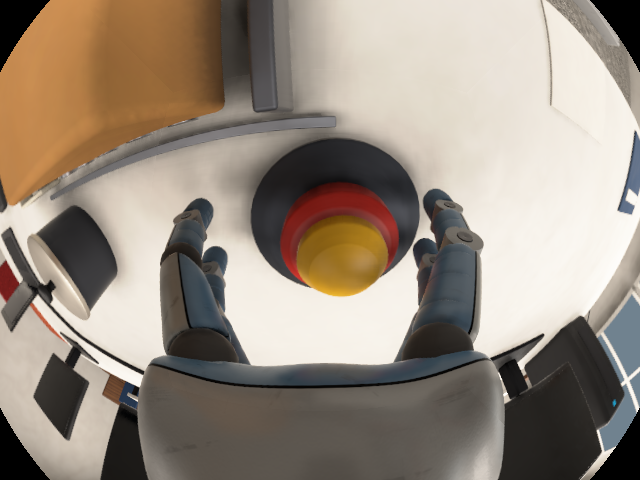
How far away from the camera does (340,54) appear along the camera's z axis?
0.098 m

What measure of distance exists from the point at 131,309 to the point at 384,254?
0.365 meters

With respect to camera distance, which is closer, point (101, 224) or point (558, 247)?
point (101, 224)

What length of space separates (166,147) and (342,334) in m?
0.258

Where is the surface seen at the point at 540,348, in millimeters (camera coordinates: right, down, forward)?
(892, 439, 471)

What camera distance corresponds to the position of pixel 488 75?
0.093 meters

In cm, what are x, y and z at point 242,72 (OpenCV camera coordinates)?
(-4.9, -10.5, 10.2)

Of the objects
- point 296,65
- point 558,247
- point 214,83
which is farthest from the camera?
point 558,247

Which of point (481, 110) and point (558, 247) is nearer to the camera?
point (481, 110)

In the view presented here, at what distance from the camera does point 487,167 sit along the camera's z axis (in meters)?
0.135

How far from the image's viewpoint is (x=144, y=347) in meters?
0.312

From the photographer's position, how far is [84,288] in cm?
12.7

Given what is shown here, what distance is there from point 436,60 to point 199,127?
16.7 centimetres

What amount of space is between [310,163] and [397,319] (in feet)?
0.664

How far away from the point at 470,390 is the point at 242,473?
3.7 centimetres

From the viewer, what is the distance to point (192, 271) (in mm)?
64

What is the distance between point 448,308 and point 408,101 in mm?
129

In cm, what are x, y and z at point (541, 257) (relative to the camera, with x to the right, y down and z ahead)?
(31.2, 2.5, 19.2)

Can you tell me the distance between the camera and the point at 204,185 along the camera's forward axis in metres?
0.143

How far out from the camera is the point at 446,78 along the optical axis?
0.332 ft

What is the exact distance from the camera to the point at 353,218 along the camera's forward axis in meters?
0.111

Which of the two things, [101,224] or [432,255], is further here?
[101,224]

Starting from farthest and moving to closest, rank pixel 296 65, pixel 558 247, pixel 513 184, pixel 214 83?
pixel 558 247
pixel 513 184
pixel 296 65
pixel 214 83
